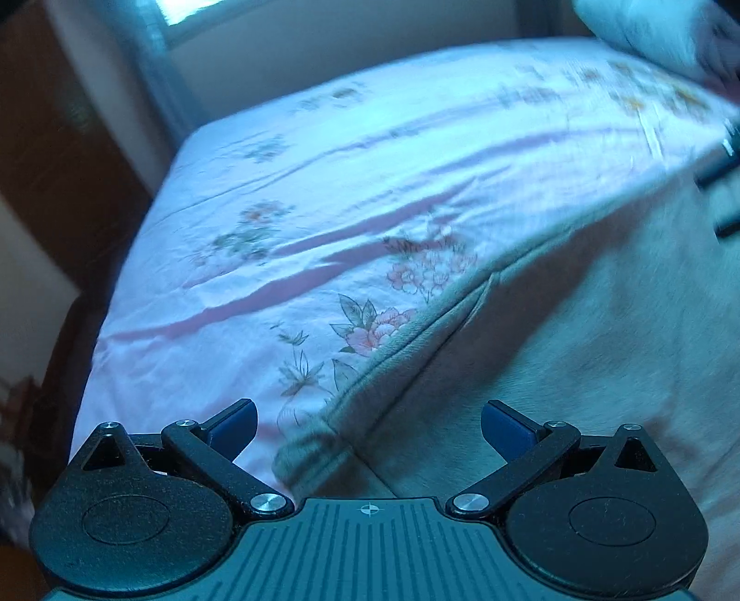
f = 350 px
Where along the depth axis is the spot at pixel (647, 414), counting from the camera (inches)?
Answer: 6.3 inches
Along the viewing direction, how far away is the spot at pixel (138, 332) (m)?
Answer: 0.333 metres
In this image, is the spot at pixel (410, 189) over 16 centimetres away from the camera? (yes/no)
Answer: yes
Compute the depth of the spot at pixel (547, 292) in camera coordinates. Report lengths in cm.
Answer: 23.0 centimetres
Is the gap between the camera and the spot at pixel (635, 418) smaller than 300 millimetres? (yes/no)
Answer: yes
